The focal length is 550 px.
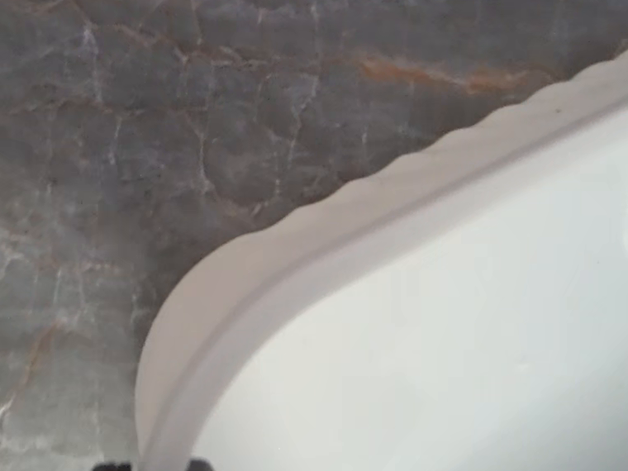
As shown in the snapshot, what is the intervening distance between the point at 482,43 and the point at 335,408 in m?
0.106

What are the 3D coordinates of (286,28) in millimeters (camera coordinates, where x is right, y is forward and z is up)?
(-8, 153, 53)

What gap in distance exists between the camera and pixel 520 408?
0.657 feet

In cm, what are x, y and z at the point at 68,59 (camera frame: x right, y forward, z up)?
(-6.1, 12.8, 4.2)

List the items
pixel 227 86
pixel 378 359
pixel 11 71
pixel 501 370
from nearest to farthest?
pixel 11 71, pixel 227 86, pixel 378 359, pixel 501 370

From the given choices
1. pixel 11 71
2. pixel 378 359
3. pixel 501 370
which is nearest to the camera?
pixel 11 71

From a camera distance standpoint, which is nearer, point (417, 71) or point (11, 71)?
point (11, 71)

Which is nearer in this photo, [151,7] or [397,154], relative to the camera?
[151,7]

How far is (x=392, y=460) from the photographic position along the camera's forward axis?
0.592 ft

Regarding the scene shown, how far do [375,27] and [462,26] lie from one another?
0.027m

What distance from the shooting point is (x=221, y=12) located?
144 millimetres

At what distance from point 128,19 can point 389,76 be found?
7.5 cm

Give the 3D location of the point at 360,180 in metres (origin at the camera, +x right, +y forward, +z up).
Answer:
(0.012, 0.169, 0.015)

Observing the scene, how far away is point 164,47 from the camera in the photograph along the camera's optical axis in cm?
13.9

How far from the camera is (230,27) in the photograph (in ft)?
0.478

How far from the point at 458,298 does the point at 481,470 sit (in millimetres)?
54

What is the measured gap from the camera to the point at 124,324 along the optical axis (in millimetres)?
147

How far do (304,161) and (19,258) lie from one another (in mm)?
82

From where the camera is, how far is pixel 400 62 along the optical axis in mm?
169

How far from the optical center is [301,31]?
6.09 inches

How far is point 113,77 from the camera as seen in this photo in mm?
134

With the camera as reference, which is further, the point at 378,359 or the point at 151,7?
the point at 378,359

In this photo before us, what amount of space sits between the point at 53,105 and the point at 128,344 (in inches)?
2.52
